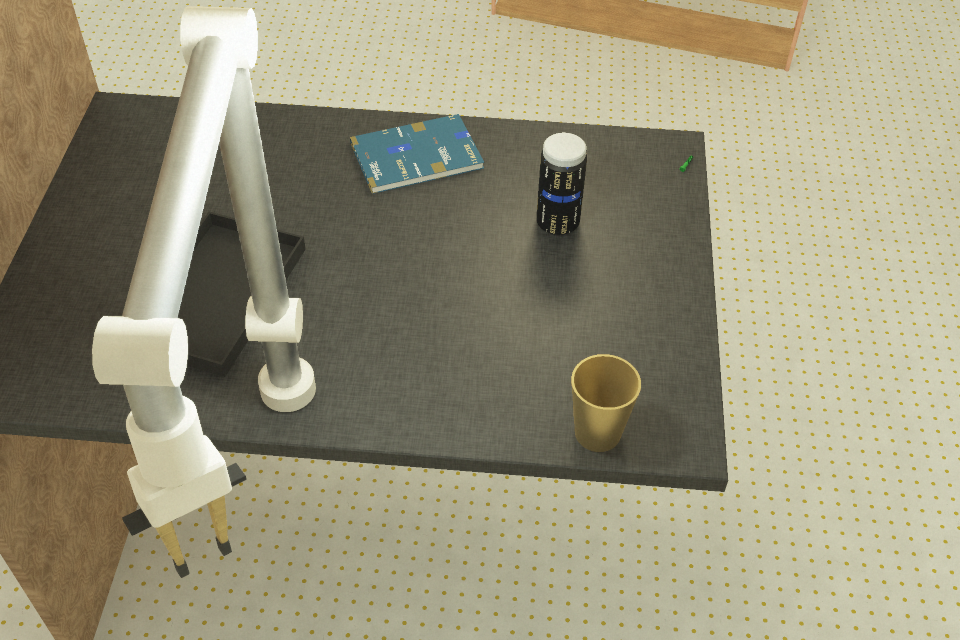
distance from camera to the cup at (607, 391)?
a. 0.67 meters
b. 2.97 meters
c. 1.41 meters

c

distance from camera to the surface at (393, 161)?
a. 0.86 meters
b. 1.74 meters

b

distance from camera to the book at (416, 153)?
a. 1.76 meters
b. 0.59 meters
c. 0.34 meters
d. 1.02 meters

a

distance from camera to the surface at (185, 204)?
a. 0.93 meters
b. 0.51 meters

a

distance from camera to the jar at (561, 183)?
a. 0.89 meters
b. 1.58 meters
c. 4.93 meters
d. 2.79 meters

b

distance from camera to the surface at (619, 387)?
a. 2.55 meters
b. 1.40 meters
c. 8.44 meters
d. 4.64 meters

b

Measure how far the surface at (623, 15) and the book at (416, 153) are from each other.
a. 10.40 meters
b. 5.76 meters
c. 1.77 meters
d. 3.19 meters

c

